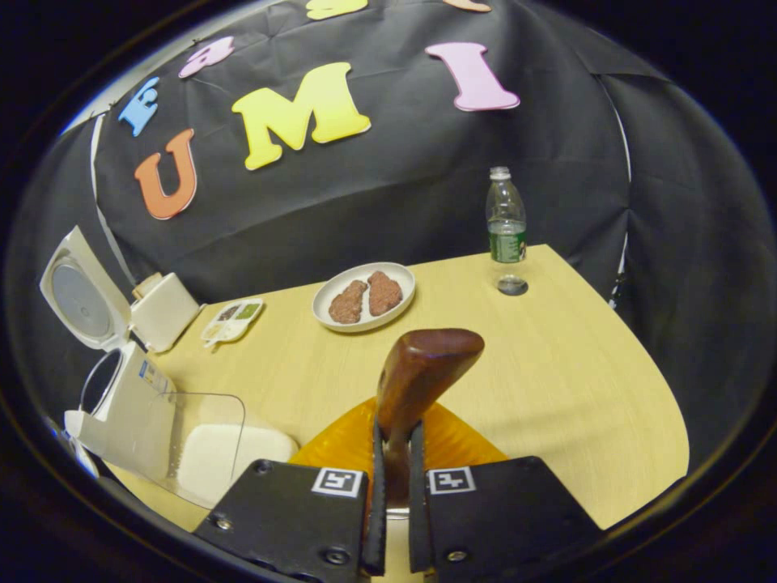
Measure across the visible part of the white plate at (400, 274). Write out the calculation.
Physical size ≈ 20.2 cm
Edges: (312, 310), (414, 285)
Apparent size = √((414 − 312)² + (310 − 285)²) = 105 px
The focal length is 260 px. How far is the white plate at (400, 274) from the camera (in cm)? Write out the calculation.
Distance from the camera = focal length × physical size ÷ apparent size = 260 × 20.2 ÷ 105 = 50.0 cm
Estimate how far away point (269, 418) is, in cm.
29.2
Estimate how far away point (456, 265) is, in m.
0.520
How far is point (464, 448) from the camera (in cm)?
8.7
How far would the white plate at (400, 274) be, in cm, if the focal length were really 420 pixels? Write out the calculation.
Distance from the camera = focal length × physical size ÷ apparent size = 420 × 20.2 ÷ 105 = 80.8 cm
